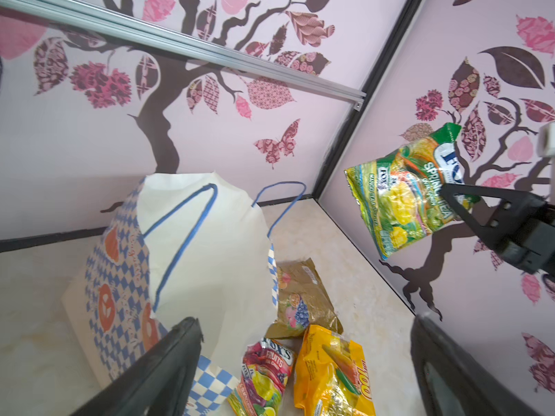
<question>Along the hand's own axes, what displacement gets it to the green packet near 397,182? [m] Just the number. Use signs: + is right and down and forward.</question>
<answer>[0.121, 0.027, 0.205]</answer>
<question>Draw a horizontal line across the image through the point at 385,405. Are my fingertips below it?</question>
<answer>no</answer>
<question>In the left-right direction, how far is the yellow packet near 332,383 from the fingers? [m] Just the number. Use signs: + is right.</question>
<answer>0.056</answer>
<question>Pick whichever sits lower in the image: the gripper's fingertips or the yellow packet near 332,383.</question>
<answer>the yellow packet near 332,383</answer>
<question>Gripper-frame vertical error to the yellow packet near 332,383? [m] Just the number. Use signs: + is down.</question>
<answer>0.382</answer>
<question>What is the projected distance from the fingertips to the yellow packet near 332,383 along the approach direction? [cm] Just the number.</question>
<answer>17.3</answer>
